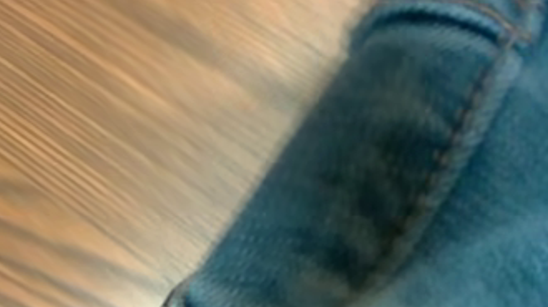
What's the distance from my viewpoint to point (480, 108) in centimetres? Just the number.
19.3
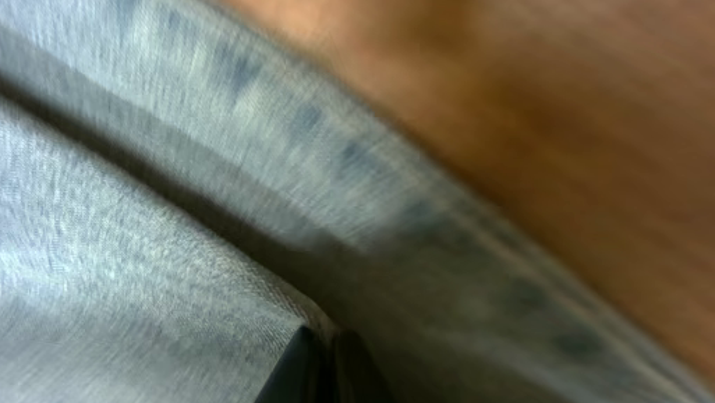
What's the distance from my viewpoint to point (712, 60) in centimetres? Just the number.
8.0
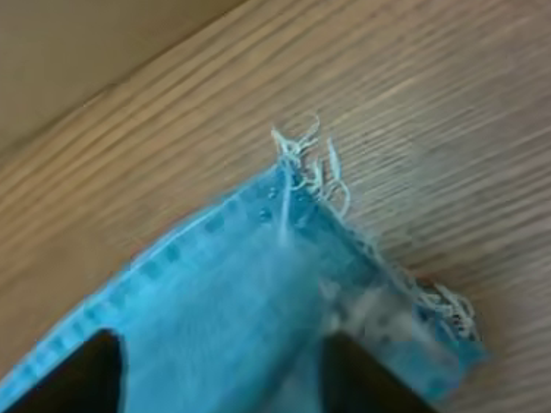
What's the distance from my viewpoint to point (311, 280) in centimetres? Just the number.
22.6
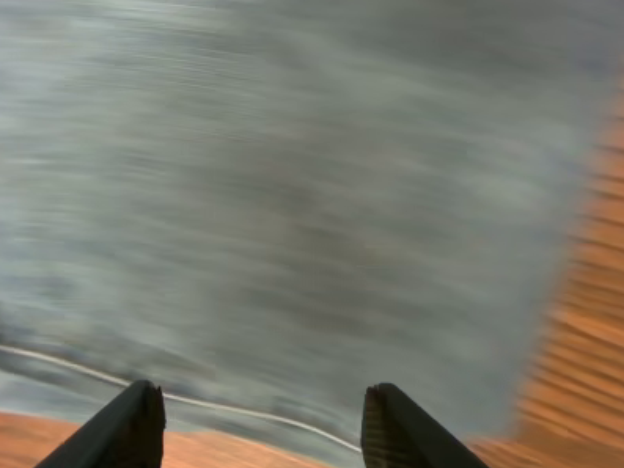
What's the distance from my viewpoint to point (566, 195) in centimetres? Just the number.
19.3
